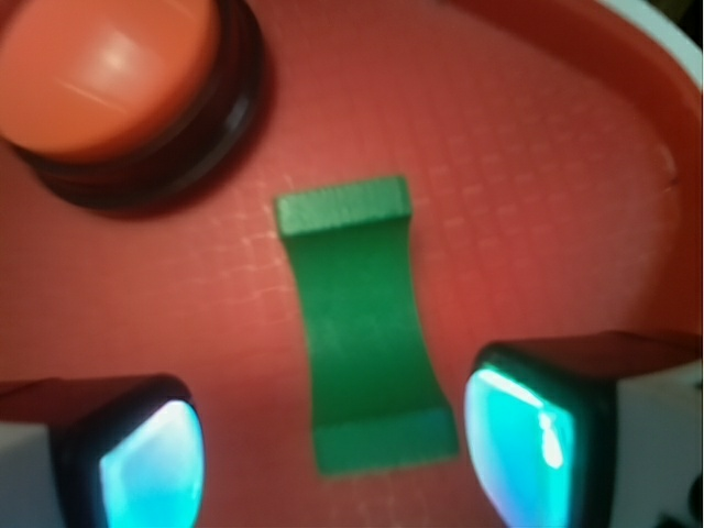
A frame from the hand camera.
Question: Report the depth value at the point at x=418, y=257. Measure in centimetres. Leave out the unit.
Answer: 10.7

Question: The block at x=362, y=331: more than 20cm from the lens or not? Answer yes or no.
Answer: No.

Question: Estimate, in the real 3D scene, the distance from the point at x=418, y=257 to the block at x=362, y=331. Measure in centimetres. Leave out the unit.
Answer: 3.0

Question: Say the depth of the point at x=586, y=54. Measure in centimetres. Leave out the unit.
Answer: 10.7

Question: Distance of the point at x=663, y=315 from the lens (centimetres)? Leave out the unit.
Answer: 9.9

